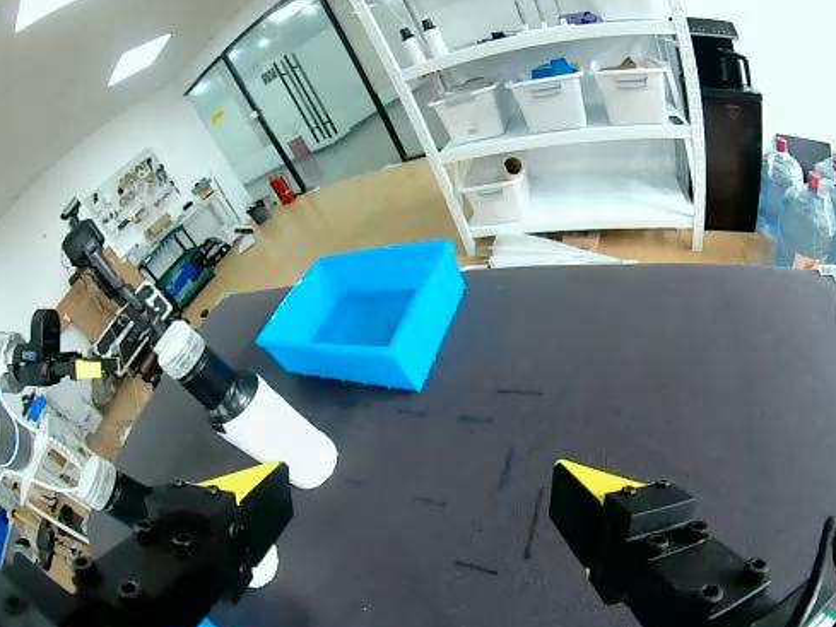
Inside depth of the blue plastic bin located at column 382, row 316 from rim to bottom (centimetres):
6.8 centimeters
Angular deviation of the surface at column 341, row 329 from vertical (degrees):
89 deg
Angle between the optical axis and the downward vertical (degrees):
52 deg
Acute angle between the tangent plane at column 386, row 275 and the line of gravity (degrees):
5 deg
